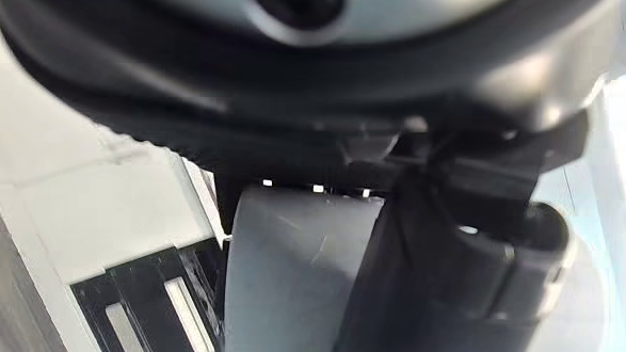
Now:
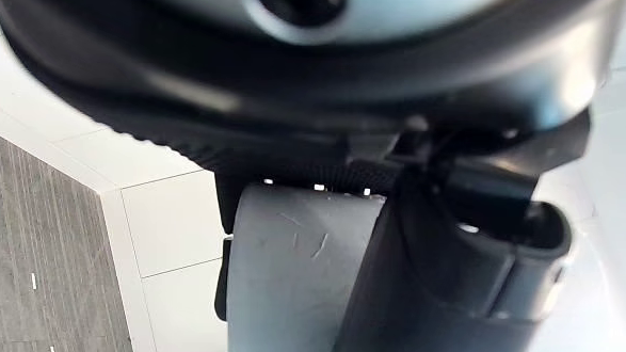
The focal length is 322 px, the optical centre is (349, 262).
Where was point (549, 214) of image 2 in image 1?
on the gripper
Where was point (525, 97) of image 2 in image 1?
on the gripper
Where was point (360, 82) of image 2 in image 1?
on the gripper
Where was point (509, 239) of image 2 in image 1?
on the gripper
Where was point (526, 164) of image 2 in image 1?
on the gripper
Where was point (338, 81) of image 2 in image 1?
on the gripper
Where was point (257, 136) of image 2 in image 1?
on the gripper
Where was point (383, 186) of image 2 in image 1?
on the gripper
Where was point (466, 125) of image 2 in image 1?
on the gripper
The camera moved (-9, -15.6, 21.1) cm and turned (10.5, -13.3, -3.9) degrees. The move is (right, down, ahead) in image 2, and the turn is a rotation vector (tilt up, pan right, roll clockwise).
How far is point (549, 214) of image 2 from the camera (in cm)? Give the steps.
Match in image 1: it moves with the camera, so can't triangulate
Depth by eye ~ 6.4 cm
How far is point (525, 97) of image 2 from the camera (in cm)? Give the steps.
Match in image 1: it moves with the camera, so can't triangulate
Depth by eye ~ 4.7 cm
